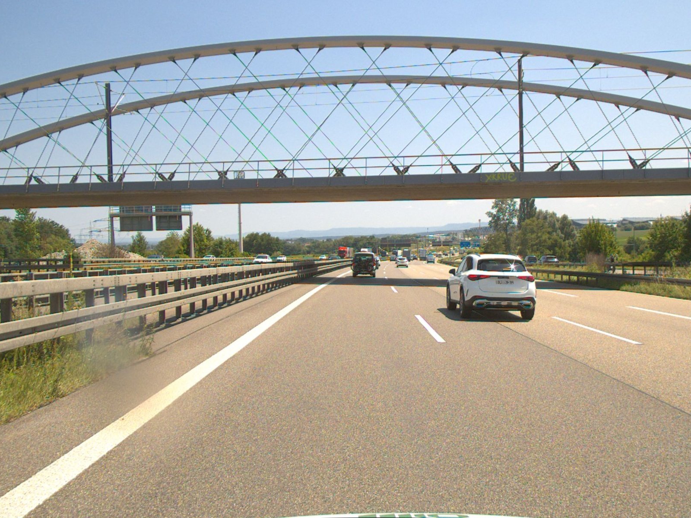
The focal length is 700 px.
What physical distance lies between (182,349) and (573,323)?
9.70 m

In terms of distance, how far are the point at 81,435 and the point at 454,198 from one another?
45.6 meters

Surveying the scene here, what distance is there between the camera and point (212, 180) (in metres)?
43.7

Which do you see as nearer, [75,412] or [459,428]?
[459,428]

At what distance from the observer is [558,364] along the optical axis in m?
10.2

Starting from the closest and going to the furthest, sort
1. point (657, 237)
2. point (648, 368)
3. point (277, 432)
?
1. point (277, 432)
2. point (648, 368)
3. point (657, 237)

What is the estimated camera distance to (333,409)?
23.0 feet

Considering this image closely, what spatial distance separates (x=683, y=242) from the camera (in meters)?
73.3

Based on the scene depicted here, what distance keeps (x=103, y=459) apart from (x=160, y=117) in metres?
42.6

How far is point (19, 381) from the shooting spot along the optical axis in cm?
721

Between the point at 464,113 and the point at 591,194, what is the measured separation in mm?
10654

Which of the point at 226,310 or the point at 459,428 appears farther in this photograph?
the point at 226,310

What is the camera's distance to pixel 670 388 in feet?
27.0

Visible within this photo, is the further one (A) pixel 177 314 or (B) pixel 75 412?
(A) pixel 177 314

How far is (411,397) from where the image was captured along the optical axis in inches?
299

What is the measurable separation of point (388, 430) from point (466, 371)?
3.47m

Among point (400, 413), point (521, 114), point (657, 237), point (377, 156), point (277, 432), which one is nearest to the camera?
point (277, 432)

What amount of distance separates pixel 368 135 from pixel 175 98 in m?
19.9

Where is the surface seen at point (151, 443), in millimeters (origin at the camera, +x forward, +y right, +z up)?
(5781, -1581, -1439)

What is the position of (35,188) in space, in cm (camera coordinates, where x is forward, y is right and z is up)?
(4648, -2022, 440)

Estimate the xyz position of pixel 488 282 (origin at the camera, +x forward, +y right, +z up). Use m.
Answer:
(16.08, 3.32, -0.51)

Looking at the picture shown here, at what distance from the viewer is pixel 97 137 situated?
57.1 meters

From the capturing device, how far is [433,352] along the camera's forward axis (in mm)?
11344
